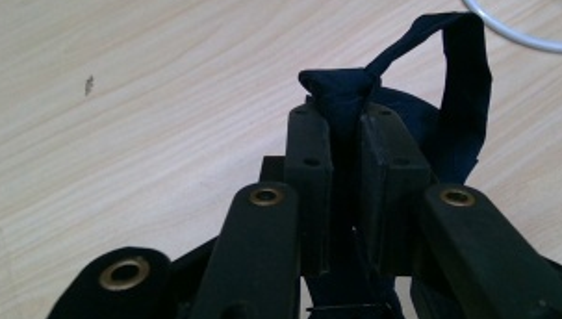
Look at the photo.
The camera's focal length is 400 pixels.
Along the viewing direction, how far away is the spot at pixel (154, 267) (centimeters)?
It's roughly 6.4cm from the lens.
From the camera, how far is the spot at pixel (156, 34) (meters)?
Depth: 0.293m.
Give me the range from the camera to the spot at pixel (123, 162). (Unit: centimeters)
The camera is 26.0cm from the spot at pixel (123, 162).
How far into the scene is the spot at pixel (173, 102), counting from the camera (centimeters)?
The spot at pixel (173, 102) sits about 26.9cm away.
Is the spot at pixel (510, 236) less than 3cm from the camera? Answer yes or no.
no
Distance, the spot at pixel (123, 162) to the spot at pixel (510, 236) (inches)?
I'd say 9.4in.
